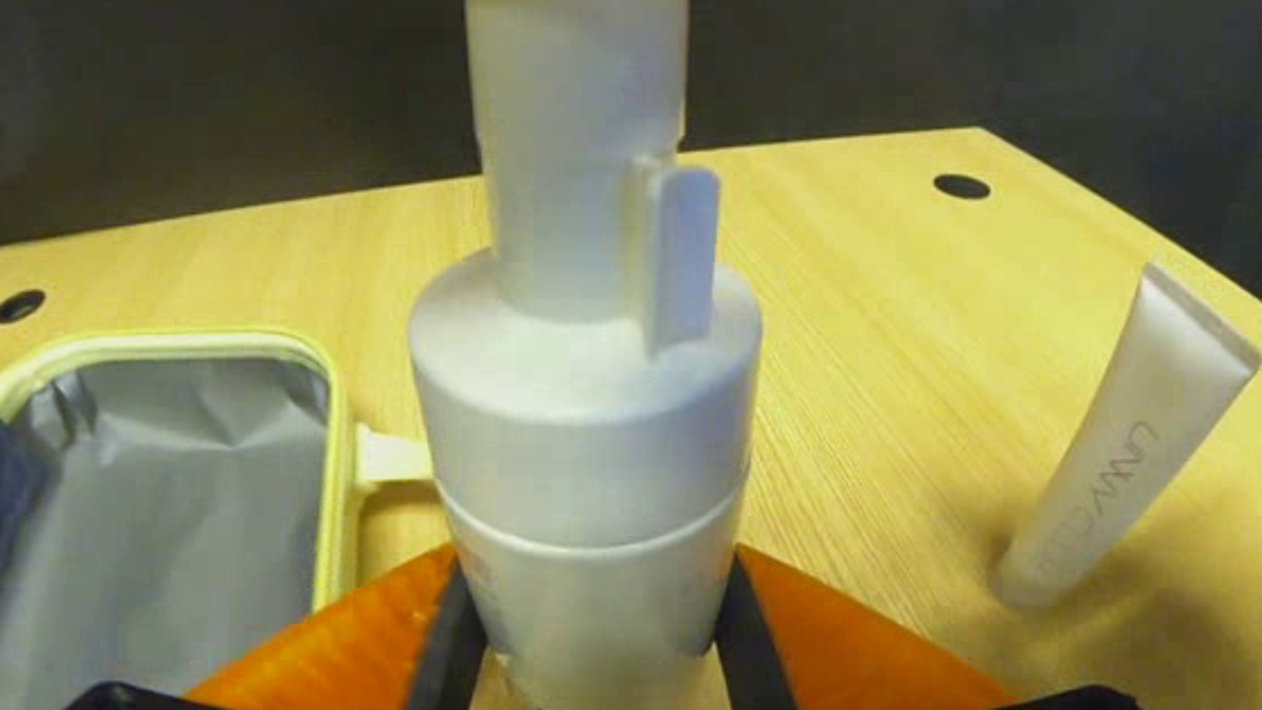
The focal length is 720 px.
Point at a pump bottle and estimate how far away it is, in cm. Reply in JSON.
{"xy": [584, 383], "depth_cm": 7.8}
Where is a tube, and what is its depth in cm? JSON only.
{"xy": [1122, 437], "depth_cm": 19.2}
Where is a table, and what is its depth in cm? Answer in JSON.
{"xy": [878, 333], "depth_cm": 45.0}
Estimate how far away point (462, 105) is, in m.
0.620
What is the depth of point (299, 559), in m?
0.294
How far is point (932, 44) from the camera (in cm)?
67.4
